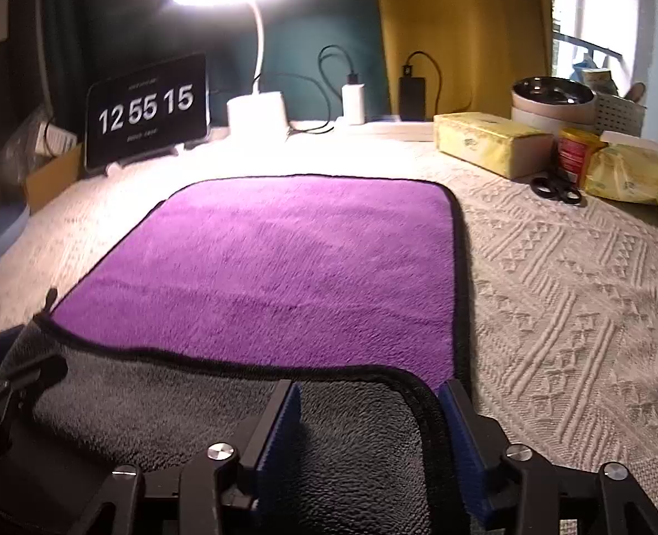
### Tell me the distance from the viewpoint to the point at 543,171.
Roughly 0.339 metres from the viewpoint.

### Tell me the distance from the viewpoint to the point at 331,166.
Roughly 0.382 metres from the viewpoint.

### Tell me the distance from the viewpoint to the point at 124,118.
Roughly 0.498 metres from the viewpoint.

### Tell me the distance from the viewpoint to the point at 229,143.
Roughly 0.510 metres from the viewpoint.

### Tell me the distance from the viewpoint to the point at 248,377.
Roughly 0.147 metres from the viewpoint.

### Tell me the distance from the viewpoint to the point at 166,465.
Roughly 0.101 metres from the viewpoint.

